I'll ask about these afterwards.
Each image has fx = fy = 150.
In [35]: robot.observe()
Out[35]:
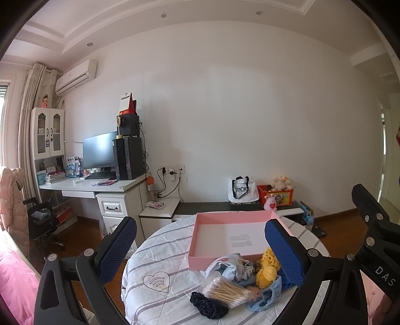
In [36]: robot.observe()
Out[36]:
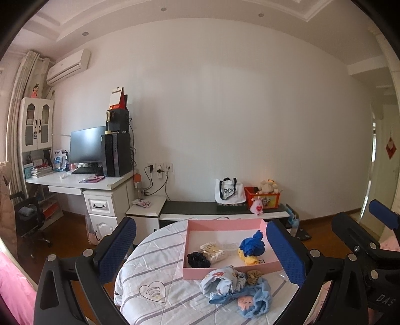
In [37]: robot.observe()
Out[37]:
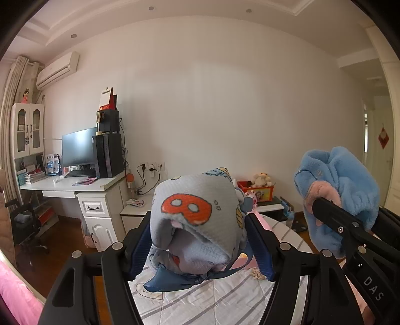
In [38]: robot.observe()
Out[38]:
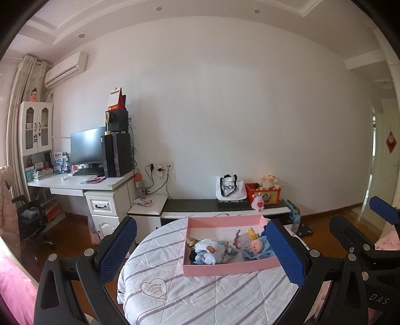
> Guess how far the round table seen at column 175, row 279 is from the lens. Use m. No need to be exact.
0.37
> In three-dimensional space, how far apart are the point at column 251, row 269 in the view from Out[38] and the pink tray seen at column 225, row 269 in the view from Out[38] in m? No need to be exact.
0.08
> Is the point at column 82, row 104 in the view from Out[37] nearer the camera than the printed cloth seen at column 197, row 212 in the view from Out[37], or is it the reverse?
printed cloth seen at column 197, row 212 in the view from Out[37]
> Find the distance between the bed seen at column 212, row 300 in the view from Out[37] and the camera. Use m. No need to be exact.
0.25
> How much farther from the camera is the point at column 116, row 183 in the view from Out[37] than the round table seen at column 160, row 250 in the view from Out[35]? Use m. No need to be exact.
0.96
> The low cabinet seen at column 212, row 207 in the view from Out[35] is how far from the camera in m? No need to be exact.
1.43
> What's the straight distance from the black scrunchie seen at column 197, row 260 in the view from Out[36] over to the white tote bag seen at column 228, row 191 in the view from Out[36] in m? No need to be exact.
1.17
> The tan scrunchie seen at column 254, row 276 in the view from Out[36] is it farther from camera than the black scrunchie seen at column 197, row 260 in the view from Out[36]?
Nope.
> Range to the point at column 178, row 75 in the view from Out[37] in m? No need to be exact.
1.42
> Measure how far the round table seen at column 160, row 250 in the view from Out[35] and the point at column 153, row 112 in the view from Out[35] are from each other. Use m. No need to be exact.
1.53
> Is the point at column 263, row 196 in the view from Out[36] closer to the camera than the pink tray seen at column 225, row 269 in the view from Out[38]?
Nope.
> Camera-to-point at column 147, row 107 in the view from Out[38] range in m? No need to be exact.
1.39
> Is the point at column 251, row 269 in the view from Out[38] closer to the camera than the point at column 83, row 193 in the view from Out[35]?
Yep.
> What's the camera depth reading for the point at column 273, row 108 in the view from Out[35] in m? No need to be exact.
1.44
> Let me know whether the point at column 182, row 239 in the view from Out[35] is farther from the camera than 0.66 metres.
Nope.
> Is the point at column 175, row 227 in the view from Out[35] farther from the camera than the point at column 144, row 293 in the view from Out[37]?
Yep.
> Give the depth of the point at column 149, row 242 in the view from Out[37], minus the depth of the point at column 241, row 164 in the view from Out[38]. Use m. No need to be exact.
-1.44
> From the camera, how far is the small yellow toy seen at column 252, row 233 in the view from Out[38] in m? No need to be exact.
0.53
